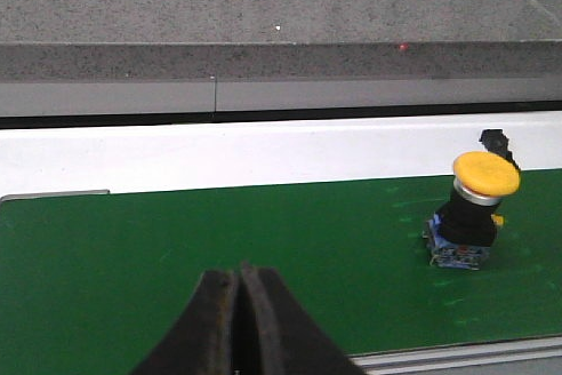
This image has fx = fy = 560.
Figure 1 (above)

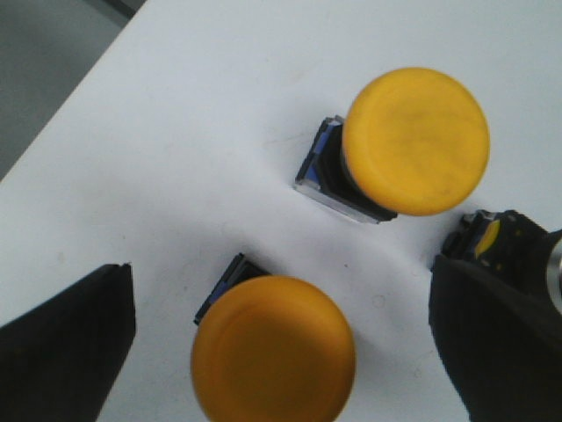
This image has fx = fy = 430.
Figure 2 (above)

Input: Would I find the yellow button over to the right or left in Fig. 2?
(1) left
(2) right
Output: (2)
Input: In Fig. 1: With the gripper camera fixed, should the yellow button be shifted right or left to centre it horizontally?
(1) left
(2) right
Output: (1)
